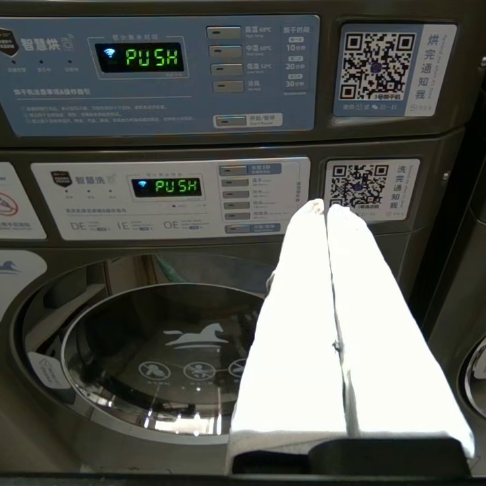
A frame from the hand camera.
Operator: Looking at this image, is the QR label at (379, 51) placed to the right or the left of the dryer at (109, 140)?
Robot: right
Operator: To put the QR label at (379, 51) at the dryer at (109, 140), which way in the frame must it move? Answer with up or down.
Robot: down
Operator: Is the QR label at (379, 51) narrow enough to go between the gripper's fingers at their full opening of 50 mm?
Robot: no
